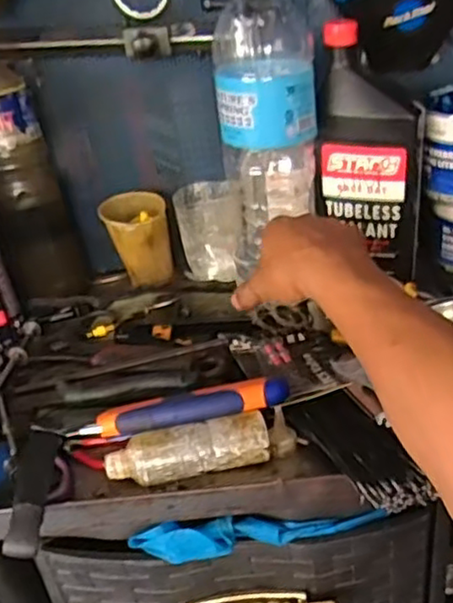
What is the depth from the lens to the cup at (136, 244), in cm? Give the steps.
Opposite edges: (136, 191), (136, 287)
Real size parallel to the image plane: about 10.6 cm
Apparent size = 287 - 191 = 96 px
Focal length: about 660 px
Distance = focal length * real size / apparent size = 660 * 10.6 / 96 = 72.9 cm
